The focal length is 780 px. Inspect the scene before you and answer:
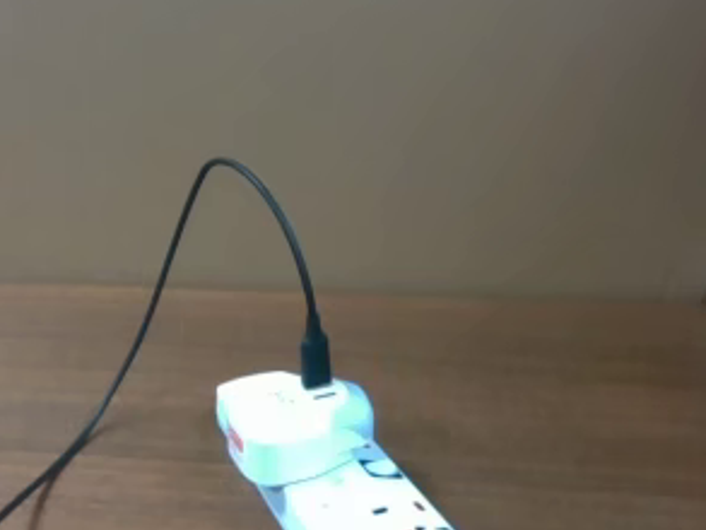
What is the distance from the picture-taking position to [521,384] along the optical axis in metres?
0.517

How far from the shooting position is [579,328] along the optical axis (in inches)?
23.60

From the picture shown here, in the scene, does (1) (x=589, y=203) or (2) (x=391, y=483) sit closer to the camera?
(2) (x=391, y=483)

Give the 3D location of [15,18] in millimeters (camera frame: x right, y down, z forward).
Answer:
(-246, -180, 560)

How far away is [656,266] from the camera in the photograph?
64.6 cm

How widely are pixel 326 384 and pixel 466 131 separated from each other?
28.2 cm

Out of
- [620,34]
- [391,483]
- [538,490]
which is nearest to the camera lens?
[391,483]

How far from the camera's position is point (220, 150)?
1.974ft

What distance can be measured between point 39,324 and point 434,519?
35.3 cm

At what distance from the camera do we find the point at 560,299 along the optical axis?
2.136 feet

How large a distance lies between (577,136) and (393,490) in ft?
1.123

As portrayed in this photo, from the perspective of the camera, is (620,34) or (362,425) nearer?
(362,425)

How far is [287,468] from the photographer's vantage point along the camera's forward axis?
362 mm

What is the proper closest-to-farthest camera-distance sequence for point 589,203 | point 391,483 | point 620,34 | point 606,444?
point 391,483 → point 606,444 → point 620,34 → point 589,203

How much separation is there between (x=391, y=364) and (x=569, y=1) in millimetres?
282

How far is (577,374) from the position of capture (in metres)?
0.535

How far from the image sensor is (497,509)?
39.9 cm

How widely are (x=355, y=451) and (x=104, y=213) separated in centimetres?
33.7

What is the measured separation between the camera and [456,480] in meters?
0.419

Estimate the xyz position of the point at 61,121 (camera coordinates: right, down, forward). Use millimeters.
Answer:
(-224, -110, 590)

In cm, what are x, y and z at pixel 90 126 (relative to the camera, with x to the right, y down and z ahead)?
(-20.2, -10.6, 59.2)

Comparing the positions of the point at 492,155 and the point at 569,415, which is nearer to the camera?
the point at 569,415

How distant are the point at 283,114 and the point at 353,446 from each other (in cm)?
29.9
